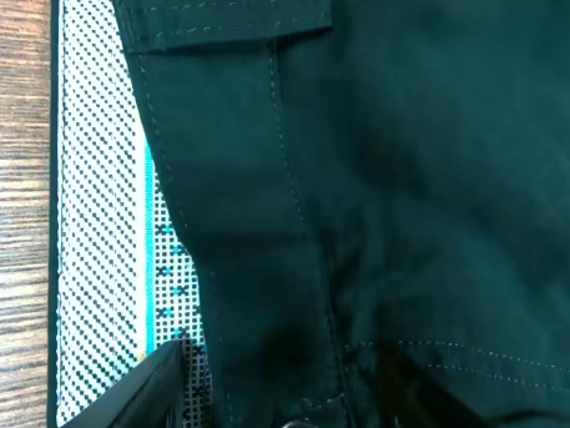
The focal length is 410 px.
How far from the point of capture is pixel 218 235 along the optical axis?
0.103 metres

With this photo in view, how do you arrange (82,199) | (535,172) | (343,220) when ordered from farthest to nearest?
(535,172)
(343,220)
(82,199)

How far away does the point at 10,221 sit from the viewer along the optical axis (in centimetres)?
9.1

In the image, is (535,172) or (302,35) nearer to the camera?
(302,35)

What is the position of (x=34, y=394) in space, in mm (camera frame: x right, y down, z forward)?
(-57, 41, 90)

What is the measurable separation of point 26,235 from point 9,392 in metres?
0.035

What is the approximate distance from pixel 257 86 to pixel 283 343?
6.9cm

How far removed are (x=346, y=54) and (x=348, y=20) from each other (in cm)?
1.0

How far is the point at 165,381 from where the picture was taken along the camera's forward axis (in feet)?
0.259

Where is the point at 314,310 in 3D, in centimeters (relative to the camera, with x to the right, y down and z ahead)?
(0.8, 2.6, 10.9)

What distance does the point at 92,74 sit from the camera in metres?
0.099

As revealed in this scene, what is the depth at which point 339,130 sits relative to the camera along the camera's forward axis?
0.389 feet

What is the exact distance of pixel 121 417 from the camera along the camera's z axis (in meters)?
0.060

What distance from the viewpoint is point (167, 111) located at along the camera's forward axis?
4.02 inches

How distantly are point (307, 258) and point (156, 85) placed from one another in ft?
0.195

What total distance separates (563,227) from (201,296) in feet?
0.422

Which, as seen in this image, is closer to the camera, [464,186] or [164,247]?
[164,247]

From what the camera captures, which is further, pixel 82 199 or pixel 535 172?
pixel 535 172

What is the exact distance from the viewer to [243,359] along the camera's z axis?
10.1 centimetres

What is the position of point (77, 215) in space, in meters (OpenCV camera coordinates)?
(-0.049, 0.000, 0.095)

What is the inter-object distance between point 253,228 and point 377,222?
0.039m

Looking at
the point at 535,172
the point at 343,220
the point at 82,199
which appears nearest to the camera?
the point at 82,199

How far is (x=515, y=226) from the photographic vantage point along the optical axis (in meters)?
0.138
